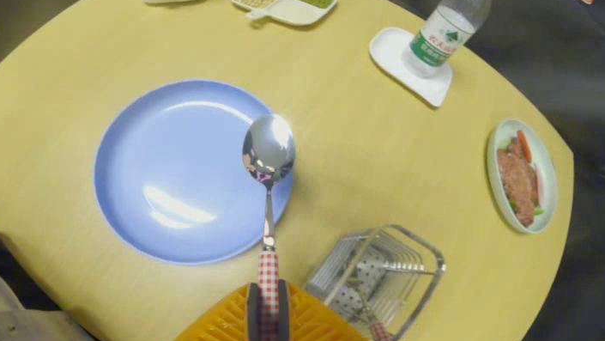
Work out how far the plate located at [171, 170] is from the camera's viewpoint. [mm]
around 281 millimetres
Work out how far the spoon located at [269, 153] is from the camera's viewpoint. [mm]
around 201 millimetres
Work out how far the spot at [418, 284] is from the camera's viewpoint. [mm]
around 286 millimetres
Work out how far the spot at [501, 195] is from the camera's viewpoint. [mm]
around 315 millimetres
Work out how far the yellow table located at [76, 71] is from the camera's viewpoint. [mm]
around 308 millimetres
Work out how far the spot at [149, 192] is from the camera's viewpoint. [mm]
around 269 millimetres
